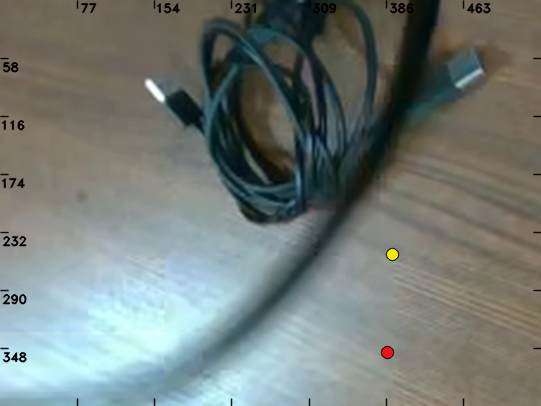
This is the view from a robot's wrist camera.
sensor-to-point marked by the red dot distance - 340 mm
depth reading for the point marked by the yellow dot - 334 mm
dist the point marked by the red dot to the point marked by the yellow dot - 44 mm
